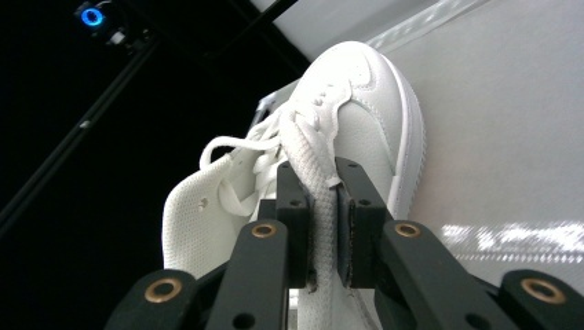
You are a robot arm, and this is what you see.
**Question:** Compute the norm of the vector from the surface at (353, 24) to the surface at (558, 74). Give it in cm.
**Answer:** about 152.6 centimetres

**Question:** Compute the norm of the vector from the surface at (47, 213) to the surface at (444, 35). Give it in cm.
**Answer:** about 106.1 centimetres

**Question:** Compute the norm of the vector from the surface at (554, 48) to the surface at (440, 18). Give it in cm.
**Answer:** about 10.7 centimetres

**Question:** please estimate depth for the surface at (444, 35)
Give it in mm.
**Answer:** about 283 millimetres

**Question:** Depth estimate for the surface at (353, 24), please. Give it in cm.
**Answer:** about 155.1 centimetres

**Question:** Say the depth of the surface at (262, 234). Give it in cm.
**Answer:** about 7.2 centimetres

